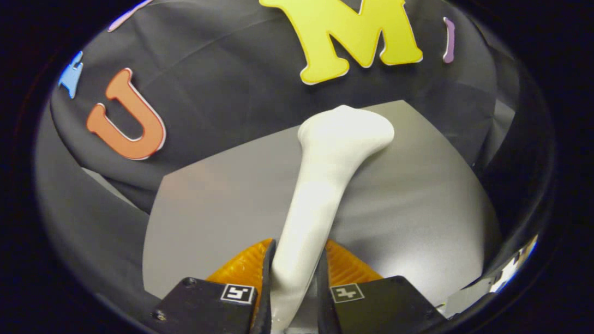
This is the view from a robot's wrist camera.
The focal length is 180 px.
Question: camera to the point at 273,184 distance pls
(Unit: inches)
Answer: 7.1 inches.

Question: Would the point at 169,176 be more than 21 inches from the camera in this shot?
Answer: No.

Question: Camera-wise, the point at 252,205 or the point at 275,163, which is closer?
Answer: The point at 252,205.

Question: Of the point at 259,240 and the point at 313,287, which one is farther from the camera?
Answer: The point at 259,240.

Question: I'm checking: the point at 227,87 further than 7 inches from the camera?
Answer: Yes.

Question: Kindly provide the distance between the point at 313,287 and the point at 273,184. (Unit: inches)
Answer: 4.8 inches.

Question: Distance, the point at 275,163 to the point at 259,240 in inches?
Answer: 3.9 inches.

